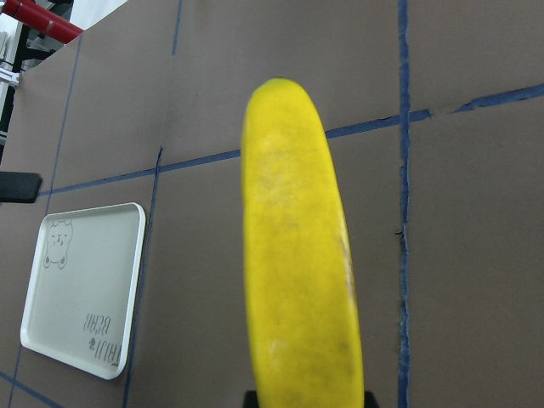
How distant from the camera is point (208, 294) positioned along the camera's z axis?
49.7 centimetres

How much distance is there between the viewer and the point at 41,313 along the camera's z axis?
2.533 ft

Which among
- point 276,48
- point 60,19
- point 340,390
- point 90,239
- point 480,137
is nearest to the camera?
point 340,390

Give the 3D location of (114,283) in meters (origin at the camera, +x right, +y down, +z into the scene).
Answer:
(-0.256, 0.131, 0.635)

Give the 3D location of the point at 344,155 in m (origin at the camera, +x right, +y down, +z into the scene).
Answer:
(0.075, -0.050, 0.414)

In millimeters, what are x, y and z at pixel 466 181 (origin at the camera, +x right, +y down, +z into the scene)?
(164, -18, 333)

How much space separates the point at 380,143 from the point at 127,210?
1.448 ft

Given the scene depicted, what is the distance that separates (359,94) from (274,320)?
350 millimetres

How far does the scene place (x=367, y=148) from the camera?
399 millimetres

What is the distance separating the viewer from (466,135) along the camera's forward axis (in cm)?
34.1

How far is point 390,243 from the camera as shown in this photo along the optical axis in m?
0.363

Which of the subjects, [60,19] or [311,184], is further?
[60,19]

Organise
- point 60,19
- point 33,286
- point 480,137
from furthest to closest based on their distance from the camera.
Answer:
point 60,19 > point 33,286 > point 480,137

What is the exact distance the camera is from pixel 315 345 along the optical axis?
0.366 ft

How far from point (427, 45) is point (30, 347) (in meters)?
0.843

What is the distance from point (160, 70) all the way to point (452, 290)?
58.8cm

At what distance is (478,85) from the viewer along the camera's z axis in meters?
0.343

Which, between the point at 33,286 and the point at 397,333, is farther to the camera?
the point at 33,286

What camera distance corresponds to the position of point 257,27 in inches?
21.51

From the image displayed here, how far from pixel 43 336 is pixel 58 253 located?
0.516ft

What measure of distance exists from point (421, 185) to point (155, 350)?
40.9 cm

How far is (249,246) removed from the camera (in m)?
0.128

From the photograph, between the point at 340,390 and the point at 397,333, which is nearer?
the point at 340,390
